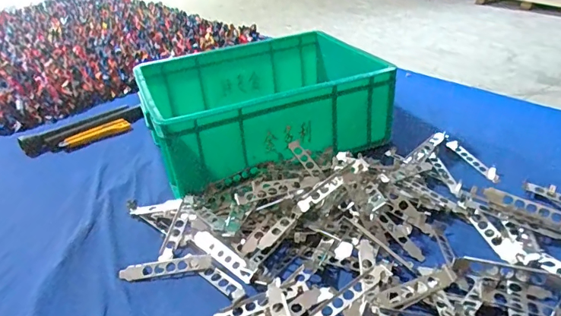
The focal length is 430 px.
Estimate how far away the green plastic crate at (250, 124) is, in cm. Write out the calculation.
Endpoints: (151, 133), (397, 70)
True size ≈ 47.5 cm
Size in pixels = √((397 − 151)² + (133 − 70)²) = 254 px
Depth = focal length × true size / size in pixels = 430 × 47.5 / 254 = 80.4 cm
